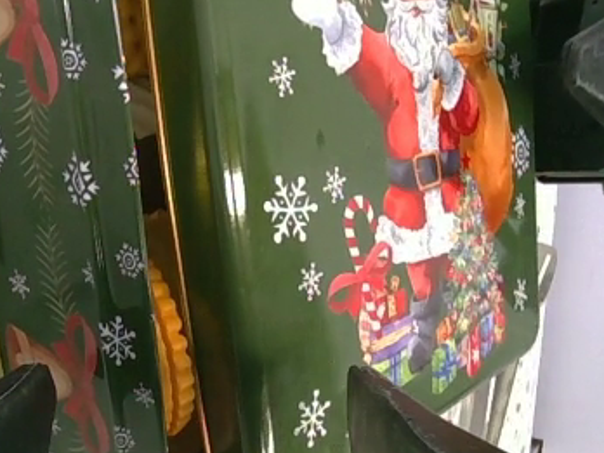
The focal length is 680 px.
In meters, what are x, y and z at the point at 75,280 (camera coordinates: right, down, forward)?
(-0.048, 0.011, 0.139)

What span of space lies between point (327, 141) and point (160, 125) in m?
0.043

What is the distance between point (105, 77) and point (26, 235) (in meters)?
0.044

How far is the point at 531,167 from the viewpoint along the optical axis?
0.270 metres

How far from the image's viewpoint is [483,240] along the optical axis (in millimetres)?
240

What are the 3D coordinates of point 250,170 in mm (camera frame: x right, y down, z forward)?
(-11, -12, 144)

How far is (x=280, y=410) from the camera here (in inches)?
6.07

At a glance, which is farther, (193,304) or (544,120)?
(544,120)

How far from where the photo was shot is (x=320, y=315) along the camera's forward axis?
0.166m

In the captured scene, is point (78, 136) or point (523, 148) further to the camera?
point (523, 148)

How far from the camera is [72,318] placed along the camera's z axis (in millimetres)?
143

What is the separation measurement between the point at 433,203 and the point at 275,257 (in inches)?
3.01

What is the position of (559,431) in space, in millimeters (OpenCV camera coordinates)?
(328, 263, 885)

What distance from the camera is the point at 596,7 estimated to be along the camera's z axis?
295mm

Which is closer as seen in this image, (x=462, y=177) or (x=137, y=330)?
(x=137, y=330)

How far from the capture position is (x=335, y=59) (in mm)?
169

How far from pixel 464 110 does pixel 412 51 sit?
1.46 inches

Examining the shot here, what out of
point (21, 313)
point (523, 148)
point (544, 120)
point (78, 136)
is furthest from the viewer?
point (544, 120)

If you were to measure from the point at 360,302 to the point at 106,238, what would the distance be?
0.074m

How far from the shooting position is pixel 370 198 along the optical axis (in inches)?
7.24

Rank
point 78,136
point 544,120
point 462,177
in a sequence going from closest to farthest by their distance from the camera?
point 78,136 → point 462,177 → point 544,120

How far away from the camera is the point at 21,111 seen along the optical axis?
135 millimetres

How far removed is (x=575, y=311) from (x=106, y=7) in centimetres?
83.1
